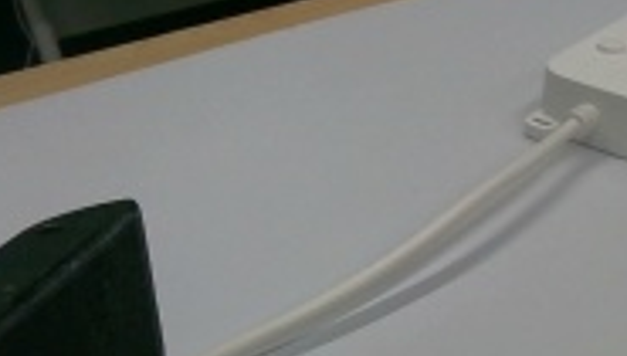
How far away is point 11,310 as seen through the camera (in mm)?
71

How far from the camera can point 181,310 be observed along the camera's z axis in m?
0.278

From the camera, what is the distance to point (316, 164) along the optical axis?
1.167 feet

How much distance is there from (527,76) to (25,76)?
0.310 m

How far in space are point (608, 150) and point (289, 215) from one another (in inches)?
5.95

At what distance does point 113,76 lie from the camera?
0.493m

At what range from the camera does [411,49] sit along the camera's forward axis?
46.8cm

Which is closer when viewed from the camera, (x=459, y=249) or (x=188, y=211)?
(x=459, y=249)

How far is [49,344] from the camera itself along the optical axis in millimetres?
74

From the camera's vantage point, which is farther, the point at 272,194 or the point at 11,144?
the point at 11,144

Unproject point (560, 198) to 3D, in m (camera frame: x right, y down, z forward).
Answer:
(0.107, 0.008, 0.308)

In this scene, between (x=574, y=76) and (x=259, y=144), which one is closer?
(x=574, y=76)

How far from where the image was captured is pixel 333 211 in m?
0.321

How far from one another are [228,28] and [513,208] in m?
0.315

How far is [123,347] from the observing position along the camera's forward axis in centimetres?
8.6

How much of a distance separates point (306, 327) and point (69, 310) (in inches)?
7.07

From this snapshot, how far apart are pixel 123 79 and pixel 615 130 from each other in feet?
0.931

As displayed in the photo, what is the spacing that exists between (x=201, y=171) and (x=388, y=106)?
4.15 inches

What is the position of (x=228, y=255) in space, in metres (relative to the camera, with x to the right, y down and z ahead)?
(-0.032, 0.031, 0.303)

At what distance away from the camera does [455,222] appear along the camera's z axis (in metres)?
0.275

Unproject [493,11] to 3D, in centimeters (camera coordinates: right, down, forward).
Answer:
(12.5, -11.5, 51.2)

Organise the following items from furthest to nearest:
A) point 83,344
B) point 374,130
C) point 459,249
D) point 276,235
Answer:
point 374,130 → point 276,235 → point 459,249 → point 83,344

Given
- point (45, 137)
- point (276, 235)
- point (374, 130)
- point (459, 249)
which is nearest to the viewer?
point (459, 249)
